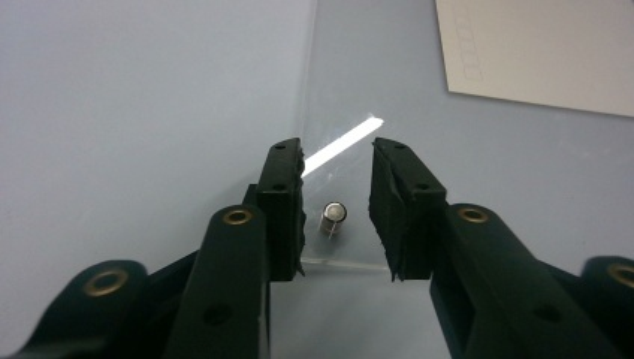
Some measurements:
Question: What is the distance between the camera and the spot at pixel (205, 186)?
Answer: 128 mm

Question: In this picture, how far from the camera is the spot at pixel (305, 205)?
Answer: 128 mm

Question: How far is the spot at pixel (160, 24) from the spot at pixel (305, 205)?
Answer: 129 mm

